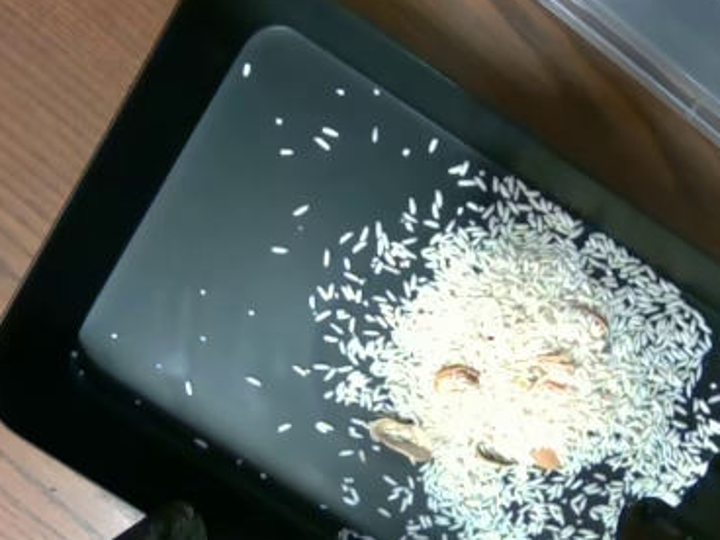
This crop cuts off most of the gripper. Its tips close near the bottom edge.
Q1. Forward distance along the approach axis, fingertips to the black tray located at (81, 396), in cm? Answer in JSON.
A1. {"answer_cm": 14.8}

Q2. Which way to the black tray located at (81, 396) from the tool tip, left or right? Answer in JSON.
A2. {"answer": "left"}

